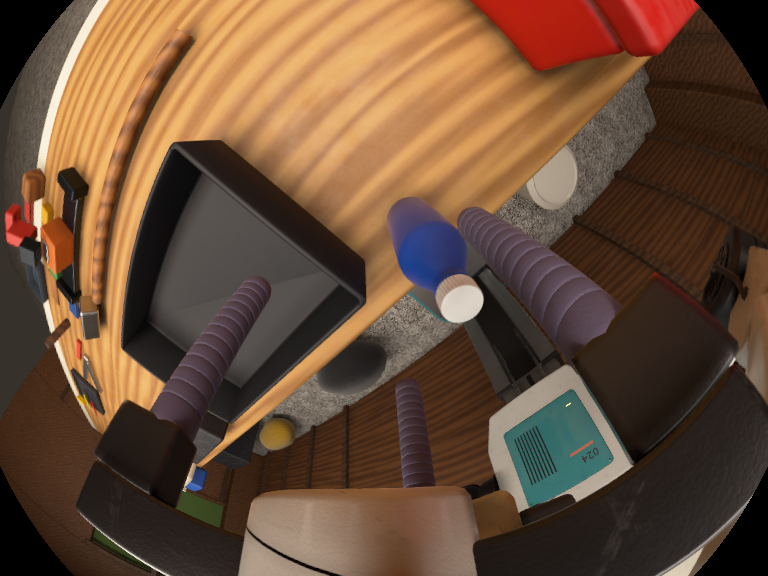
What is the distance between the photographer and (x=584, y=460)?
0.29 meters

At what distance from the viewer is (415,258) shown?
215 mm

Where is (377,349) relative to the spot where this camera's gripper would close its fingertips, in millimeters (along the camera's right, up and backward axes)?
(-35, -355, -1341)

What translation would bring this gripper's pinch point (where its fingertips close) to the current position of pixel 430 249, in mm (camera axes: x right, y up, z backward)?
(42, 41, -65)

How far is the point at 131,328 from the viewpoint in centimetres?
32.6

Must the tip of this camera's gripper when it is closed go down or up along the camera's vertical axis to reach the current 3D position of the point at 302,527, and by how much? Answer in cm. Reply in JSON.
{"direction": "down", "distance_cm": 2.8}

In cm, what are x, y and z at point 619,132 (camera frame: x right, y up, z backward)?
(166.9, 110.2, -100.3)

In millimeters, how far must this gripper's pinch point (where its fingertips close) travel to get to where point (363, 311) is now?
297

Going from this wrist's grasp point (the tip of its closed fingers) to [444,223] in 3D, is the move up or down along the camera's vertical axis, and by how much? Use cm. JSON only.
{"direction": "up", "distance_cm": 6.9}

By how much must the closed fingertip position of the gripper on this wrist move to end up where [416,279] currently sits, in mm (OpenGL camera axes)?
(32, 17, -82)

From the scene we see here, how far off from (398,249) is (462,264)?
0.219 ft

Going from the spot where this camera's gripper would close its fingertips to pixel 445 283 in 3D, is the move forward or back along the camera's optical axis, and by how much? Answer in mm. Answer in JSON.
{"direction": "forward", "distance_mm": 33}

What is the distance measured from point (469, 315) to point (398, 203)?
20.4 centimetres

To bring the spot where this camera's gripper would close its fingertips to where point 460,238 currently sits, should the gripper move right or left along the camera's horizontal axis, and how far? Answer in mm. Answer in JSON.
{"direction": "right", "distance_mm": 73}

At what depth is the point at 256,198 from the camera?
0.24m

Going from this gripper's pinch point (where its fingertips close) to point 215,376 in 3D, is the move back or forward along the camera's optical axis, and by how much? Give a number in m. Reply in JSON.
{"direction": "back", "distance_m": 0.070}

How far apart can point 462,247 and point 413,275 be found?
0.05m

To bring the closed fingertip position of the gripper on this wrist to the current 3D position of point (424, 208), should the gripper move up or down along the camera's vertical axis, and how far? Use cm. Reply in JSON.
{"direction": "up", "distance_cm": 9.8}

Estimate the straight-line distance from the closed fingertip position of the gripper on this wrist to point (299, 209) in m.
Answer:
0.24

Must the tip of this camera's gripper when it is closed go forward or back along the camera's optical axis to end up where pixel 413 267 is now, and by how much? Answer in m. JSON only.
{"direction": "forward", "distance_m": 0.078}
